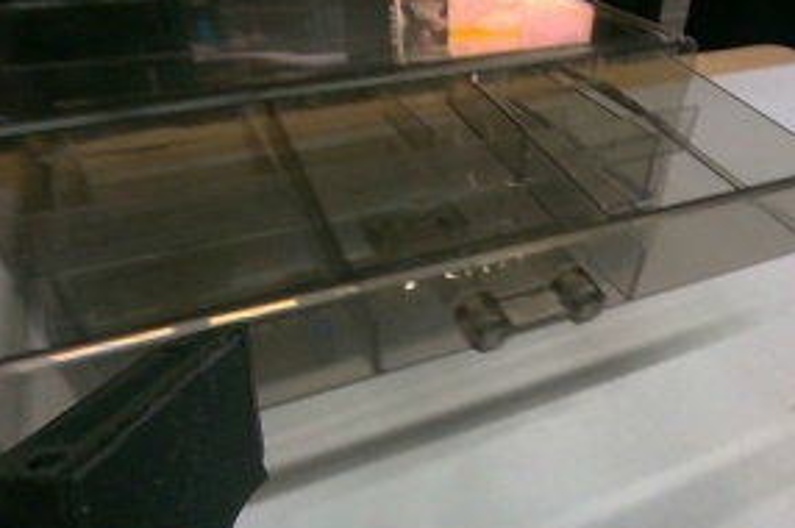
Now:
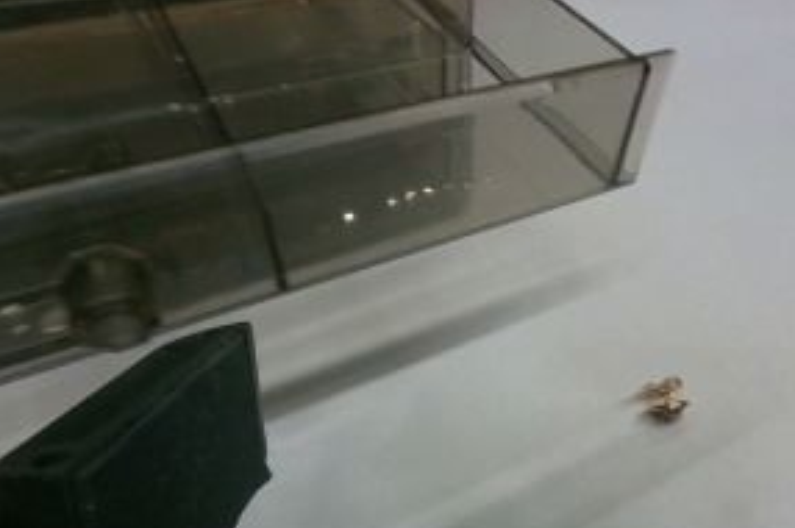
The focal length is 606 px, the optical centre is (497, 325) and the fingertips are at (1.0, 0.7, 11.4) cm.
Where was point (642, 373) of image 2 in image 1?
out of view
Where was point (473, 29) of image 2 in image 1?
[690, 137]
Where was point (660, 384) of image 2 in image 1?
out of view
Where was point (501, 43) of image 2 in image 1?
[716, 148]
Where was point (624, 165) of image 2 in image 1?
out of view
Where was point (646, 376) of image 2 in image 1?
out of view
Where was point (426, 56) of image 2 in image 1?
[637, 153]
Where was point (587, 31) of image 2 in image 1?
out of view
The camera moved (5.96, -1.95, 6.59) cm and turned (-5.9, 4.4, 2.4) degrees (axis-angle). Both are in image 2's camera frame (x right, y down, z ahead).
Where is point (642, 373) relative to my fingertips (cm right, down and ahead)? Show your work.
In image 1: out of view, so can't triangulate
Depth ≈ 18.5 cm
Right of the camera = (x - centre x) · depth / focal length = (642 - 497) · 18.5 / 606 = 4.4 cm
Down from the camera = (y - centre y) · depth / focal length = (373 - 325) · 18.5 / 606 = 1.5 cm
Offset = (right, down, depth) - fingertips = (4.4, 1.5, 18.5) - (1.0, 0.7, 11.4) = (3.4, 0.8, 7.1) cm
Would the fingertips close on that exact spot? no
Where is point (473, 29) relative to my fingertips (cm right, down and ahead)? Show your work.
In image 1: (690, 137)
Lens distortion: small
With the camera's turn undone = (690, 137) rotated by (5.9, -4.4, -2.4) degrees = (637, 64)
Parallax in x = 637 - 473 = 164 px
Pixels from centre = 637 - 497 = 140 px
Depth = (focal length · move right - pixels from centre · move ahead) / parallax = (606 · 5.96 - 140 · 6.59) / 164 = (3611.76 - 922.6) / 164 = 2689.16 / 164 = 16.4 cm
Right of the camera = (x - centre x) · depth / focal length = (473 - 497) · 16.4 / 606 = -0.6 cm
Down from the camera = (y - centre y) · depth / focal length = (29 - 325) · 16.4 / 606 = -8.0 cm
Offset = (right, down, depth) - fingertips = (-0.6, -8.0, 16.4) - (1.0, 0.7, 11.4) = (-1.6, -8.7, 5.0) cm
Would the fingertips close on that exact spot? no
